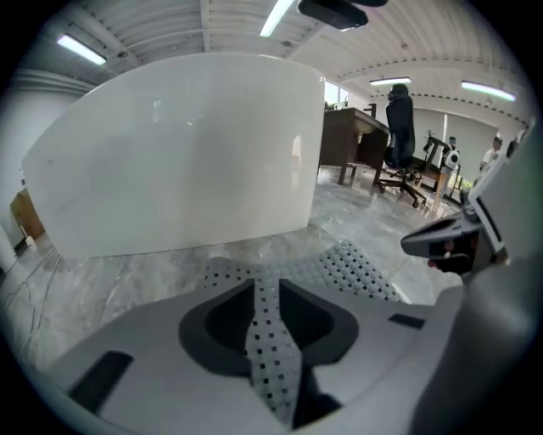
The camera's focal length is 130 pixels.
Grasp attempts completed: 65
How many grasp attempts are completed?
65 grasp attempts have been completed.
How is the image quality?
The image is a bit soft, with strong fisheye distortion and dark corners.
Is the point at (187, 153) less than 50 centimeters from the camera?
yes
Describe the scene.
A wide-angle view shows a large, glossy white panel-like object standing on a shiny grey marbled floor. To the right are a dark desk, a black office chair and a person in the background. Grey and black gripper parts and a perforated light-coloured strip fill the foreground.
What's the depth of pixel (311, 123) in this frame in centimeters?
34.3 centimeters
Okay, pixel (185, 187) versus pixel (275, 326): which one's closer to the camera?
pixel (275, 326)
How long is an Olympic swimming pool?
50 metres
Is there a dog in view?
No, none visible.
